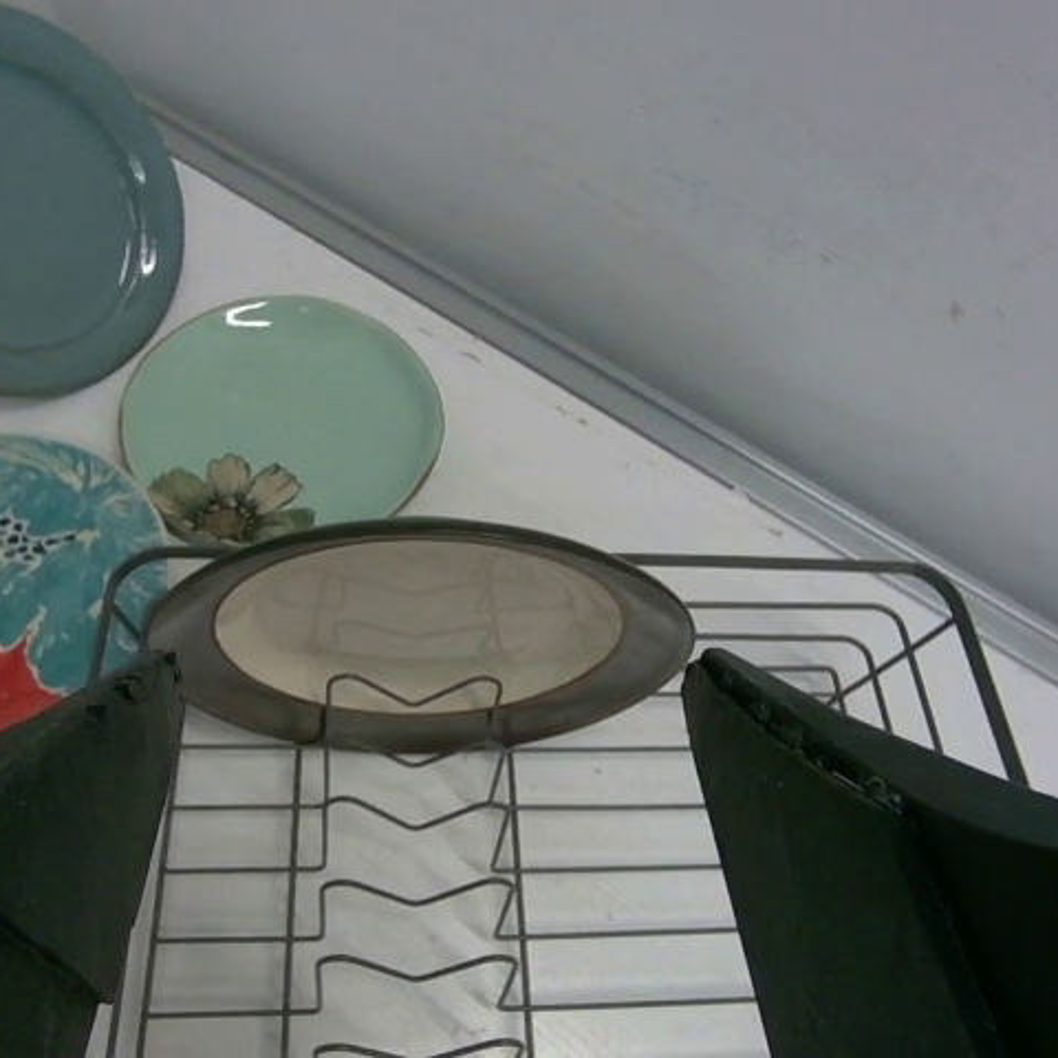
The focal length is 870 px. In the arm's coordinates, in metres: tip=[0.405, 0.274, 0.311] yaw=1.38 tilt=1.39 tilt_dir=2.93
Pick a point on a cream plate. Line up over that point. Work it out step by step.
Cream plate: pixel (422, 629)
Spot straight below the gripper: (376, 923)
Offset right in the picture ≈ 0.014 m
Offset up in the picture ≈ 0.106 m
Picture right, in the arm's axes = (cos(yaw), sin(yaw)) = (cos(1.38), sin(1.38)) = (0.190, 0.982)
Picture up, in the arm's axes = (-sin(yaw), cos(yaw)) = (-0.982, 0.190)
Move = offset right × picture right + offset up × picture up = 0.014 × (0.190, 0.982) + 0.106 × (-0.982, 0.190) = (-0.101, 0.034) m
Goal = tip + move = (0.405, 0.274) + (-0.101, 0.034) = (0.304, 0.308) m
Length of the move = √((-0.101)² + 0.034²) = 0.107 m
Lined up already (within 0.02 m)? 0.107 ≥ 0.02, so no
